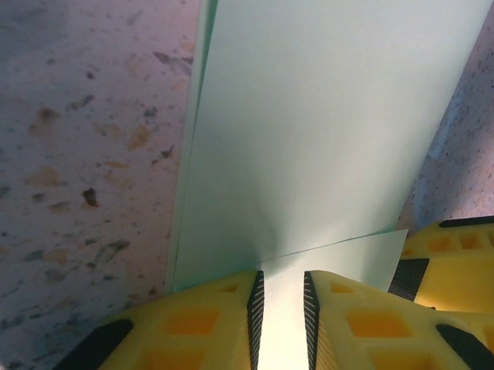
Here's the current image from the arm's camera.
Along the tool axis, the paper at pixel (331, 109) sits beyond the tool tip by 17 mm.
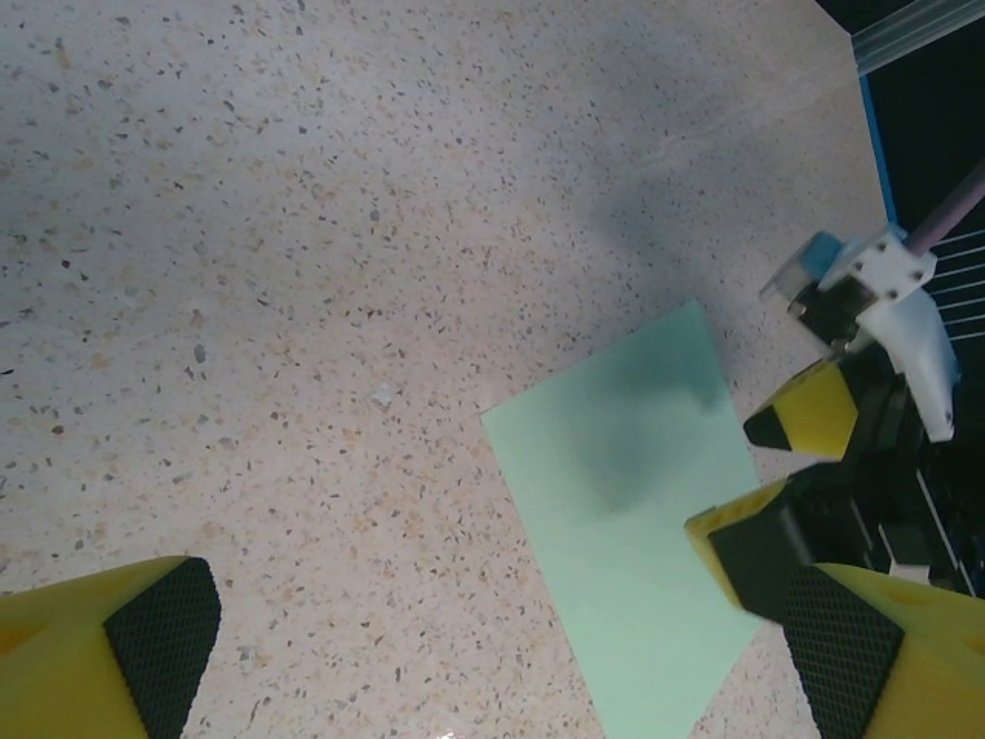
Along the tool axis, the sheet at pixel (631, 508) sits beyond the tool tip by 167 mm.
